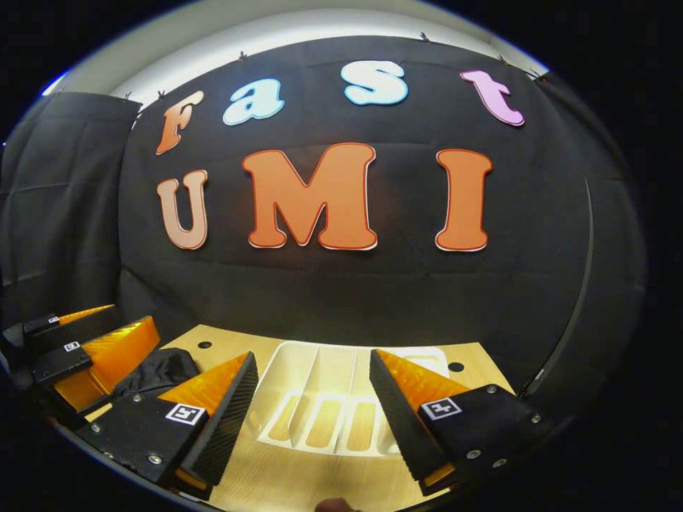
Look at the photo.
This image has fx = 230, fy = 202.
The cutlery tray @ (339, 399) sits 435 millimetres from the camera.
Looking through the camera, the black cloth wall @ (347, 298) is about 641 millimetres away.
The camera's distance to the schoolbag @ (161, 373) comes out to 340 millimetres.
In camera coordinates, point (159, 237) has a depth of 696 millimetres.
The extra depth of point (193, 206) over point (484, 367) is 148 millimetres.
